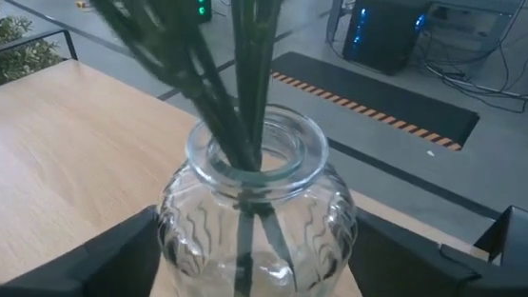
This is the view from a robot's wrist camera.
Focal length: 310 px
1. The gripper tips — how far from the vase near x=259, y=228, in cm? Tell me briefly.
Right now, the vase near x=259, y=228 is 2.7 centimeters from the gripper tips.
